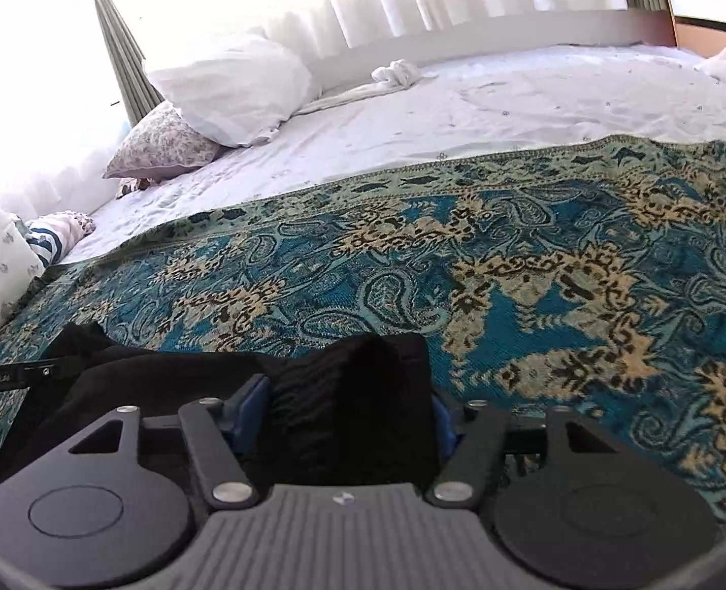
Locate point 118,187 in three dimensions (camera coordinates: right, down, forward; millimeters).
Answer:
(-1103, -491, 1407)

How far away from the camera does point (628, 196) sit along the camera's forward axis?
0.23m

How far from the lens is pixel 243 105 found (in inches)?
34.14

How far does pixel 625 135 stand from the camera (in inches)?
11.80

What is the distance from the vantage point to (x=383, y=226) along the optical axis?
302mm

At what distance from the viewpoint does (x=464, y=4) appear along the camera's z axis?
3.381 ft

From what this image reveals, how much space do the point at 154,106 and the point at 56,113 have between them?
0.47 metres

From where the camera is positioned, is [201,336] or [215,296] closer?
[201,336]

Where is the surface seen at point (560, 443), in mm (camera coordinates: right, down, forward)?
(43, 32, 70)

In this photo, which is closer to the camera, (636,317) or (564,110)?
(636,317)

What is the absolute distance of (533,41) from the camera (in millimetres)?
1050

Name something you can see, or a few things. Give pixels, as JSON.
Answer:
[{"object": "pants", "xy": [350, 390]}]

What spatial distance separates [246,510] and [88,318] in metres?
0.44

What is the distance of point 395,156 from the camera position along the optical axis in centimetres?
44.4

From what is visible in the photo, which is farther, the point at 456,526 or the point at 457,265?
the point at 457,265

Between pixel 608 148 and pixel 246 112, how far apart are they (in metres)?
0.86

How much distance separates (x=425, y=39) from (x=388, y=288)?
132.3 cm

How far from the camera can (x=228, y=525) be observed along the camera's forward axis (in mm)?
47
